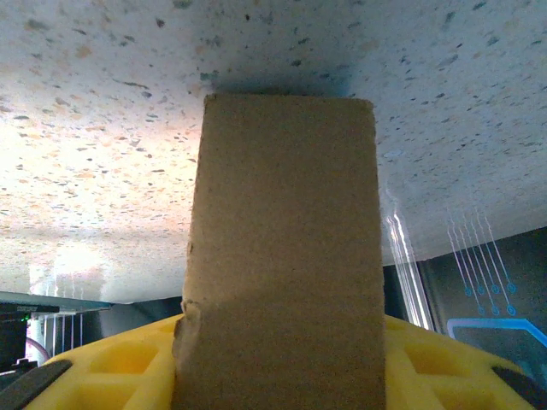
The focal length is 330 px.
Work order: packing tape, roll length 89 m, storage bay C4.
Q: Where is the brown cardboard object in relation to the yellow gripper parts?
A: The brown cardboard object is between the yellow gripper parts.
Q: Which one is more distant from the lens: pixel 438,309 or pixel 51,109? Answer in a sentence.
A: Comparing how far pixel 438,309 and pixel 51,109 are from the camera, the farther is pixel 438,309.
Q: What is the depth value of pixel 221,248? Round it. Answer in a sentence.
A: The depth at pixel 221,248 is 7 cm.
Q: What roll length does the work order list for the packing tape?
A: The listed roll length is 89 m.
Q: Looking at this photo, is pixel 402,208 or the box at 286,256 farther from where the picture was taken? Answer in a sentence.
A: Of pixel 402,208 and the box at 286,256, the one sitting further away is pixel 402,208.
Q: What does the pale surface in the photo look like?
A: White with dark and tan speckles
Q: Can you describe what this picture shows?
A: A close-up shows a plain brown cardboard object between yellow gripper fingers, against a pale speckled surface with a dark area beyond it.
